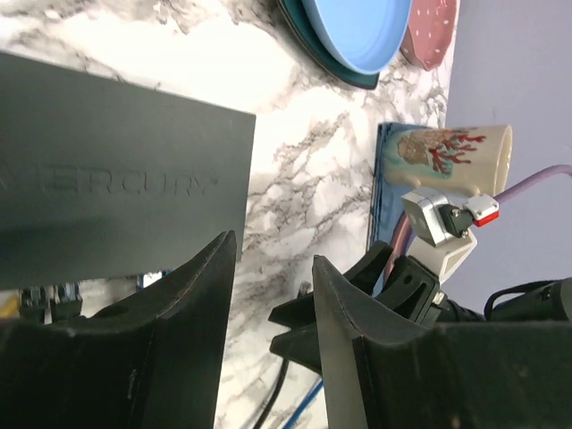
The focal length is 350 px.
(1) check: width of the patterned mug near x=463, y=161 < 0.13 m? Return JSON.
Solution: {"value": true}
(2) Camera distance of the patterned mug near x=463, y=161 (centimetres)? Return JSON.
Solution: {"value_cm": 39.8}
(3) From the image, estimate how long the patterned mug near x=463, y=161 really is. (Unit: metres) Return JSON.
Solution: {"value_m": 0.155}
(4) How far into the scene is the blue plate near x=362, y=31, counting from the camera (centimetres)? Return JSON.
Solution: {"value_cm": 35.6}
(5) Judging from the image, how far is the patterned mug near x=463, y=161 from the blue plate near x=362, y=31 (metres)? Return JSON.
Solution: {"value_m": 0.182}
